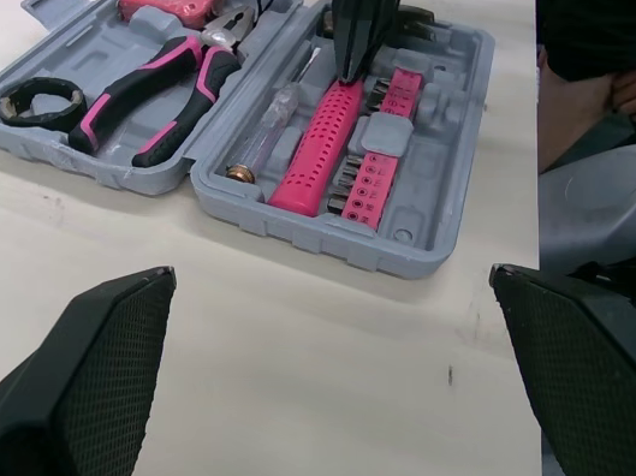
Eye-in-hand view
Question: Say the depth of the surface at (439, 58). A rough figure will do.
Answer: 32 cm

Question: How far apart are the surface at (293, 326) and the surface at (439, 58) in real space, point to point? A rough figure will do.
Answer: 22 cm

Question: distance the surface at (428, 255) and the surface at (527, 244)
A rough figure will do.
Answer: 7 cm

Question: Find the depth of the surface at (599, 408). A rough figure will do.
Answer: 7 cm

Question: Distance of the surface at (527, 244) from the lens? A rough figure will do.
Answer: 23 cm

Question: please estimate depth for the surface at (315, 427)
A rough figure will do.
Answer: 17 cm

Question: Checking: how far is the surface at (358, 90) from my camera right now? A rough figure will do.
Answer: 26 cm

Question: If you measured straight from the surface at (599, 408) to the surface at (315, 427) with a ruler, what would you get? A rough figure will do.
Answer: 12 cm

